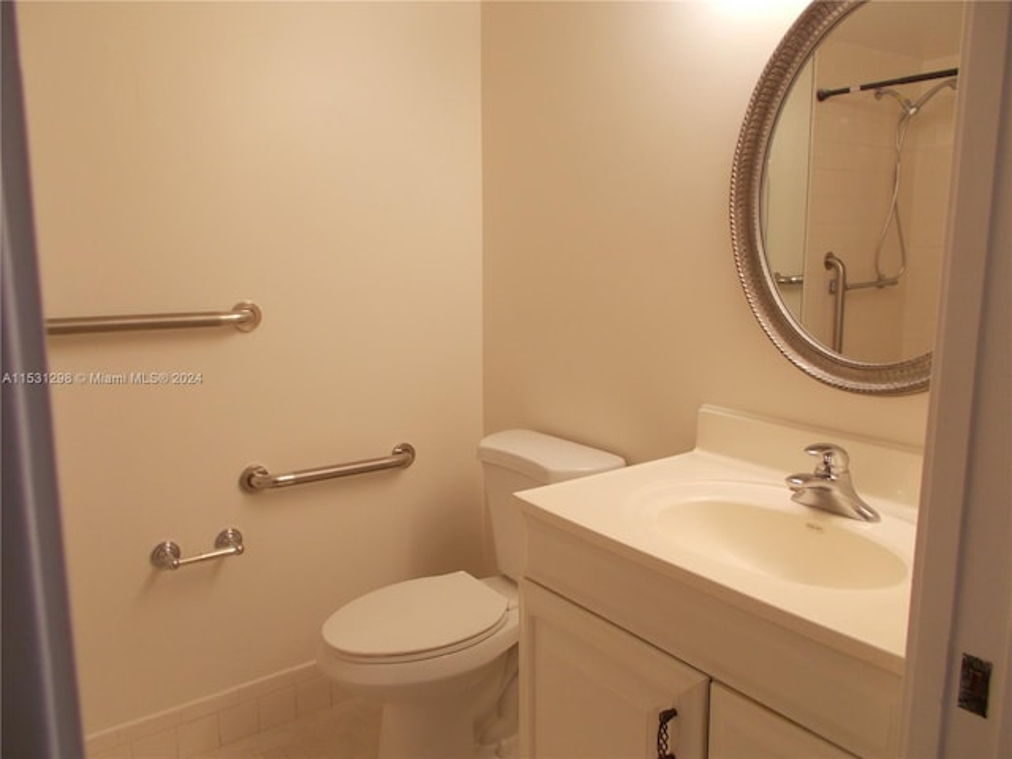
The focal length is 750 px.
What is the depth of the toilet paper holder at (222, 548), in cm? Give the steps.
Edge pixels: (149, 559), (243, 540)
Actual size ≈ 23.3 cm
Size in the image = √((243 - 149)² + (559 - 540)²) = 96 px
Depth = focal length × actual size / size in the image = 750 × 23.3 / 96 = 182.0 cm
